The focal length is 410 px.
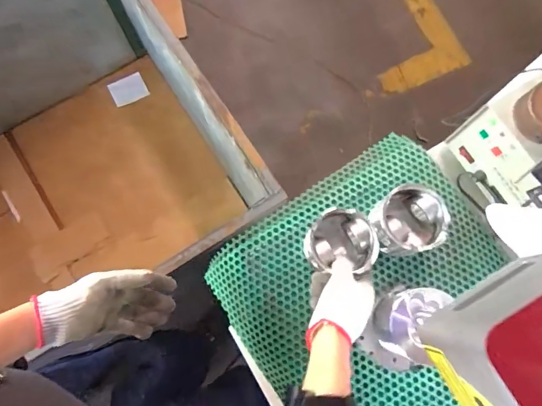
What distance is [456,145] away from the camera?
26.31 inches

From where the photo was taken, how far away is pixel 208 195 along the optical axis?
117.8 centimetres

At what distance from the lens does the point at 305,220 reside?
639 mm

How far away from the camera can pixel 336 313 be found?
508mm

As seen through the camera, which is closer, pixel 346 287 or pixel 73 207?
pixel 346 287

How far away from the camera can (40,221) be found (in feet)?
4.001

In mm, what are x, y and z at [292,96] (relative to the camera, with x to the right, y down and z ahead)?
(86, -421, 1636)

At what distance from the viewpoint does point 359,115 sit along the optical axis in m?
1.605

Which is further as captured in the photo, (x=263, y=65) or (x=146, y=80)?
(x=263, y=65)

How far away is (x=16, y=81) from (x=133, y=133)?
0.318 m

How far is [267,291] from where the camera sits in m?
0.613

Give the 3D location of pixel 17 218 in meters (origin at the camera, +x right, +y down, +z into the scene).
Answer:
(-0.750, 0.045, 1.225)

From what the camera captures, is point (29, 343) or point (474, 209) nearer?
point (29, 343)

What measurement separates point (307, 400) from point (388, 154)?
40.9cm

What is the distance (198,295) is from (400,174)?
0.856 meters

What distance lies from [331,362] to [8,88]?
3.565 feet

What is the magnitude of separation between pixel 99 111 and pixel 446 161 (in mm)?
1004

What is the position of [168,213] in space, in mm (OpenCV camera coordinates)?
(-291, 31, 1170)

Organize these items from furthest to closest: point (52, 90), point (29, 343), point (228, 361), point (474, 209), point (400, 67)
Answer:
1. point (400, 67)
2. point (228, 361)
3. point (52, 90)
4. point (474, 209)
5. point (29, 343)

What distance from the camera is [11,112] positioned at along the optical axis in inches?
45.95

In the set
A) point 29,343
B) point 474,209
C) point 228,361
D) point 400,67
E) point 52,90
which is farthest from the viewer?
point 400,67

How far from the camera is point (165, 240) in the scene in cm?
118.1

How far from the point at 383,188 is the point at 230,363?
88.4 centimetres
